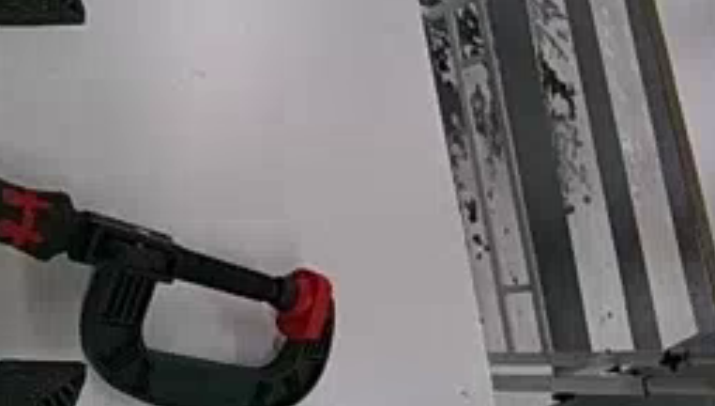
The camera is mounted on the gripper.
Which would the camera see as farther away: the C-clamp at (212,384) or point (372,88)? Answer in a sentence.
I think point (372,88).
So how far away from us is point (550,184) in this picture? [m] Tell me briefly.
About 2.327 meters.
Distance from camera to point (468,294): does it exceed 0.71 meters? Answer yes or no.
No
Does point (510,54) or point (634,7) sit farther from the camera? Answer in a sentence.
Point (634,7) is farther.
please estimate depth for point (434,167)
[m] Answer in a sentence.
It's roughly 0.408 meters from the lens.
